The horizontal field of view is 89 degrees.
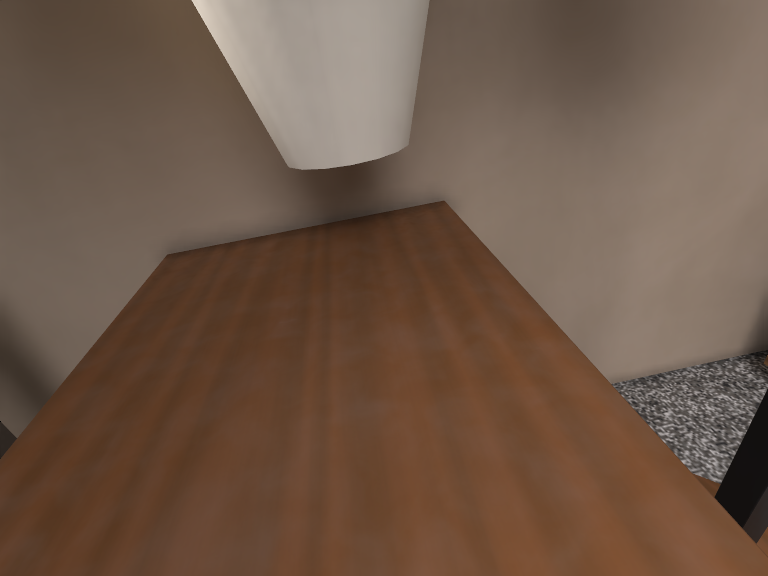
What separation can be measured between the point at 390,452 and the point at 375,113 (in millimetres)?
324

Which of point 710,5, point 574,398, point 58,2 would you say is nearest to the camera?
point 574,398

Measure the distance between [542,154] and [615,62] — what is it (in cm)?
18.6

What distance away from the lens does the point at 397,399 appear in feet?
1.142

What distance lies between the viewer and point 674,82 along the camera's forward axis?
72.0 cm

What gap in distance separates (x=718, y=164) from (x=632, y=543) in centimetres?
90.7

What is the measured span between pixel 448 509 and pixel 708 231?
3.248 ft

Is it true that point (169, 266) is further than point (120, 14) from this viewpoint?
Yes

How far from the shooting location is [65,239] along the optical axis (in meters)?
0.708

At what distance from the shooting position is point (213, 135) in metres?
0.657

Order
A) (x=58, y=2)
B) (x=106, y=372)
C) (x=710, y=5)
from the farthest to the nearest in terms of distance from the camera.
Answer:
(x=710, y=5), (x=58, y=2), (x=106, y=372)

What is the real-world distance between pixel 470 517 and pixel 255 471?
16.6cm

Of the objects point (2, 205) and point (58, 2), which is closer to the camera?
point (58, 2)

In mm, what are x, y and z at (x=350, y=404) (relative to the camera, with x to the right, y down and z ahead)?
(-30, 105, 351)

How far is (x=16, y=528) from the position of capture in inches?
11.64

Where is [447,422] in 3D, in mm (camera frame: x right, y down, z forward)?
(52, 110, 319)

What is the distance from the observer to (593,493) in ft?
0.833

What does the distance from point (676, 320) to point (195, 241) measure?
117.7 cm

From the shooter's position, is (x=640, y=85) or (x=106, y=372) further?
(x=640, y=85)

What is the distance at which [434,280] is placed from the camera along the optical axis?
0.514 m

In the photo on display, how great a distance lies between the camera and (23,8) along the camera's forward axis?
546 millimetres

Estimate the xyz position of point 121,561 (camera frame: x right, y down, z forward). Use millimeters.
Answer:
(-177, 185, 263)

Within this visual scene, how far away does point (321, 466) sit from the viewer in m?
0.302
